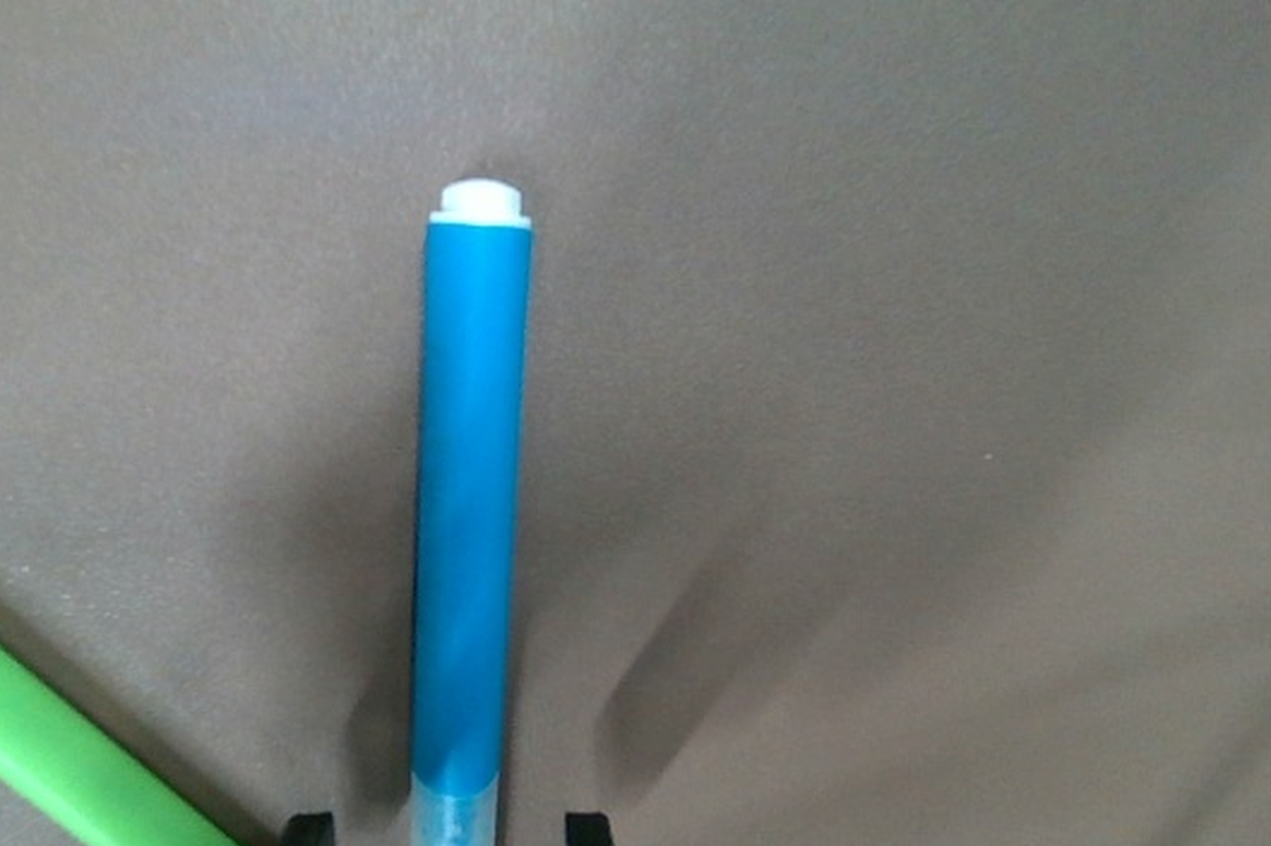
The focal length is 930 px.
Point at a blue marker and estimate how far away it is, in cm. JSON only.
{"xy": [469, 628], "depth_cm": 14.9}
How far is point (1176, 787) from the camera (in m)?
0.187
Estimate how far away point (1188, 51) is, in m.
0.147
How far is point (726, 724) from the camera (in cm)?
17.3
